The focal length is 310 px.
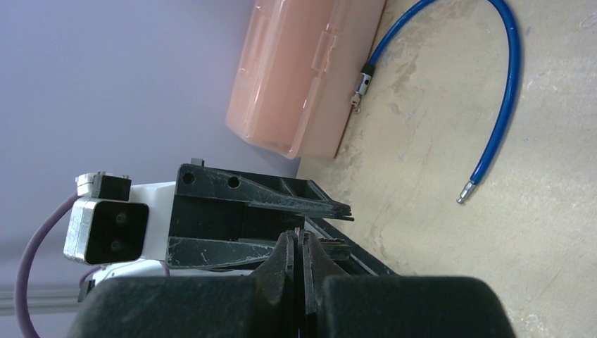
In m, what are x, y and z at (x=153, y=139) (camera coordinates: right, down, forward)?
(-0.340, -0.075, 0.687)

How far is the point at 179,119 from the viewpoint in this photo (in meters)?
0.699

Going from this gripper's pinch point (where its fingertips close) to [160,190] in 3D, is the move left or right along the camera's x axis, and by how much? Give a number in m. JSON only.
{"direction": "left", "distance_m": 0.100}

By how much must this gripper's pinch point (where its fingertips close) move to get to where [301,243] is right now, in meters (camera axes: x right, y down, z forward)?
(0.001, 0.000, -0.037)

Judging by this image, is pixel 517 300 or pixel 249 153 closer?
pixel 517 300

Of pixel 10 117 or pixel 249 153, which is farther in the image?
pixel 249 153

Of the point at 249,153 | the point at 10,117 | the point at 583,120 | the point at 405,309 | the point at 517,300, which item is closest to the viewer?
the point at 405,309

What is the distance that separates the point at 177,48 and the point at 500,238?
0.684 metres

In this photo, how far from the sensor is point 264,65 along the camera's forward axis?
55.0cm

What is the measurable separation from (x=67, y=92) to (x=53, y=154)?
12.9cm

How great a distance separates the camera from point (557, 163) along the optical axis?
0.326 m

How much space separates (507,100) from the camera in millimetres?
373

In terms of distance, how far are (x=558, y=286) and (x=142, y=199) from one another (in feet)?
1.306

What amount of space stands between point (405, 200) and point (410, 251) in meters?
0.081

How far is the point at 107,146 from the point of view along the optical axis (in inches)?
25.61

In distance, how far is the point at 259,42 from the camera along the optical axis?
1.953 ft

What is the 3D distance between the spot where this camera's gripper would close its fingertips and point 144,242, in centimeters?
12.6

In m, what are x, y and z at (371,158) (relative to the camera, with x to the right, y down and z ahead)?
(0.128, -0.029, 0.581)

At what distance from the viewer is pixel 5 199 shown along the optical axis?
0.599m

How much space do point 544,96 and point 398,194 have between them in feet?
0.782

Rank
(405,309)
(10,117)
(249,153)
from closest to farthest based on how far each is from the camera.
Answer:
1. (405,309)
2. (10,117)
3. (249,153)

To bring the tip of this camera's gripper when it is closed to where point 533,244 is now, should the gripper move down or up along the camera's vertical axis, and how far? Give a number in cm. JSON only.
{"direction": "down", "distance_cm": 5.3}

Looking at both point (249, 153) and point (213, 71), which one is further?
point (249, 153)

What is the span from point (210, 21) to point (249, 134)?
0.299m

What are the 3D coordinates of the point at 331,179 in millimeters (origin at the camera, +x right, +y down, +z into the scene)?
(60, 15, 684)

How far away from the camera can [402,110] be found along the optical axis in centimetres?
53.3

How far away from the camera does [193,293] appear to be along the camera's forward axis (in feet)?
0.110
